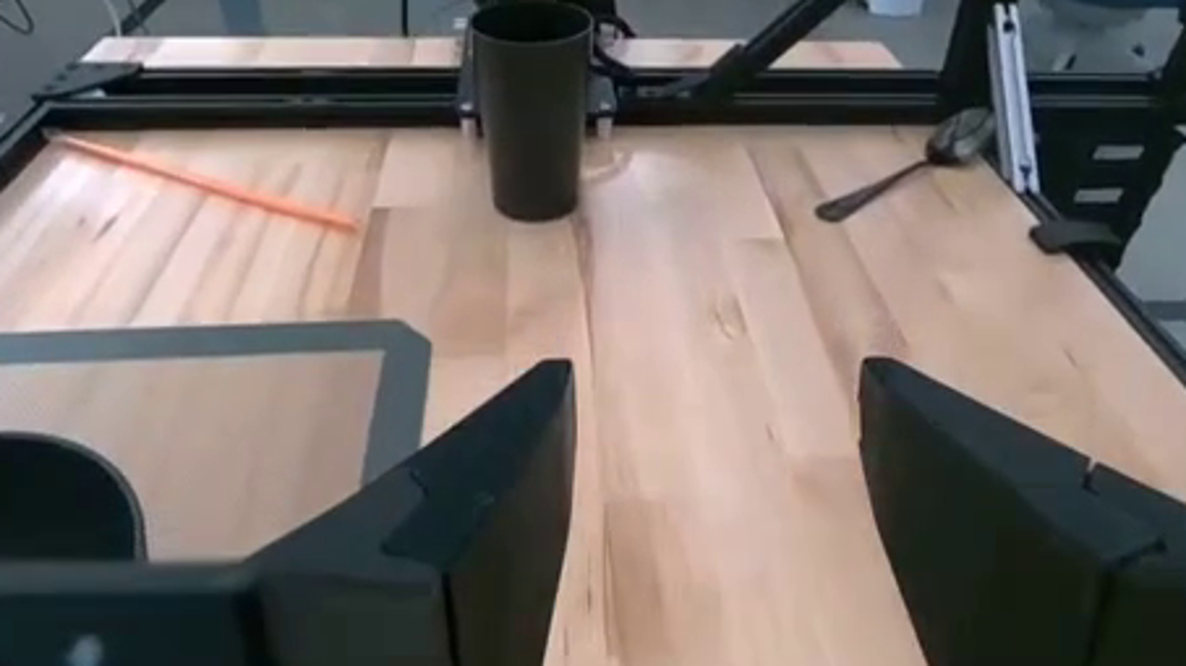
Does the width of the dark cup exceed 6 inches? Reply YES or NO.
NO
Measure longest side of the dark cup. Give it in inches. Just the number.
5.9
